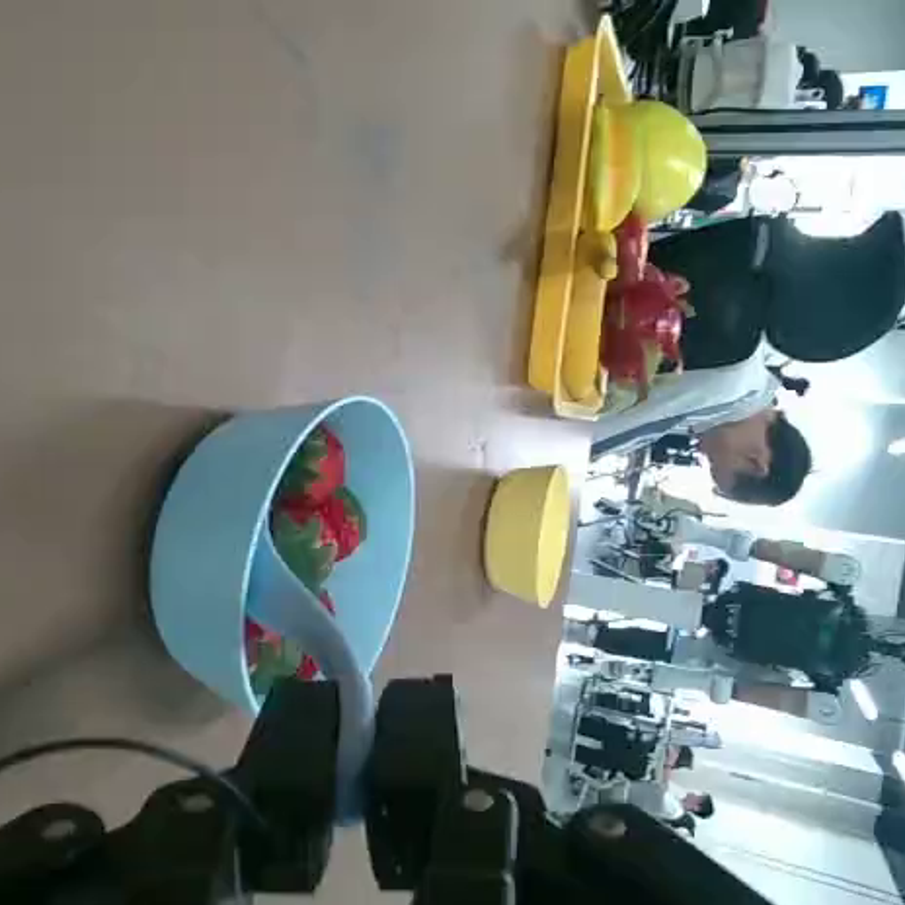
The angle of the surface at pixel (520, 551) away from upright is 14 degrees.
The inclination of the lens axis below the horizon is 19 degrees.
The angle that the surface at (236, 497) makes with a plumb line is 13 degrees.
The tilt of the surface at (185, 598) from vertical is 12 degrees.
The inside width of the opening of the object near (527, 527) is 4 in.
